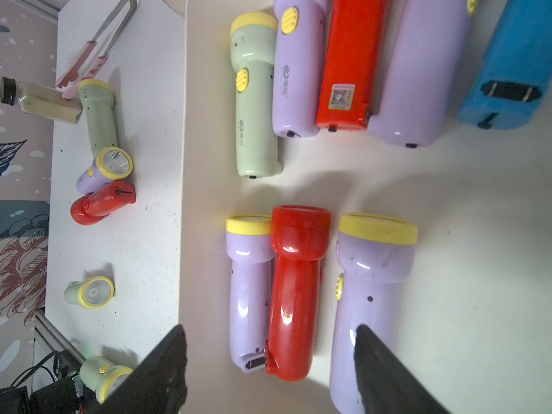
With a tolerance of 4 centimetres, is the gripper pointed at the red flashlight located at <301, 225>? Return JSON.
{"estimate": true}
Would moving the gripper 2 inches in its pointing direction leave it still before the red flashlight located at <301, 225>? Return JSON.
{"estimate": true}
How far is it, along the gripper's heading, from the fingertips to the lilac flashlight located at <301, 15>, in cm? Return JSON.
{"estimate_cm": 14.2}
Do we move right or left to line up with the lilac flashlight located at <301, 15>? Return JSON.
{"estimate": "right"}
